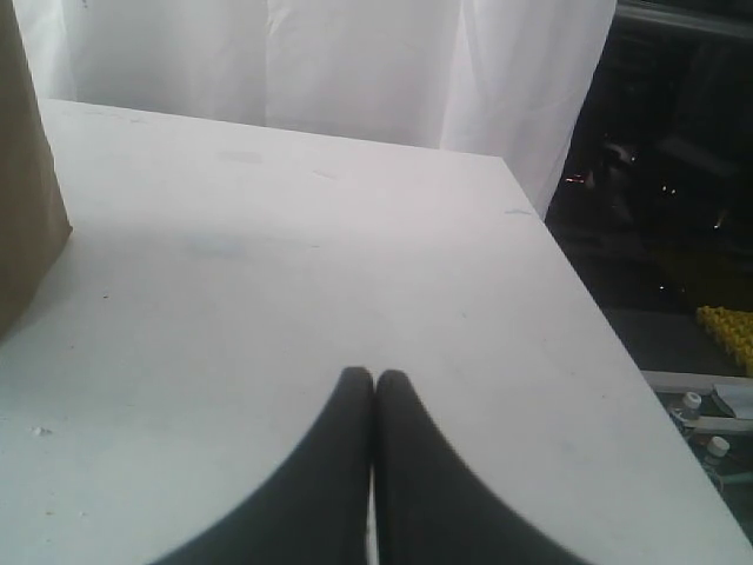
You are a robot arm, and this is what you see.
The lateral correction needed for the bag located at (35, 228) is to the left.
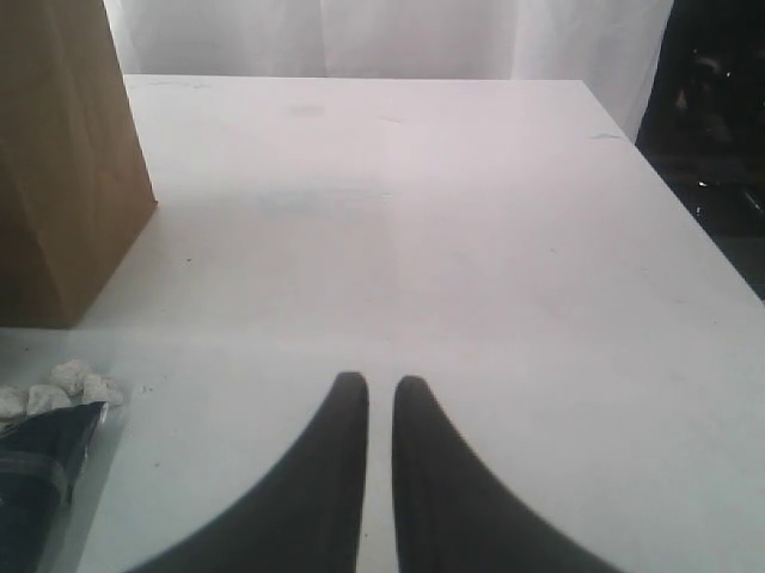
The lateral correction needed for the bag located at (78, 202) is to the left.
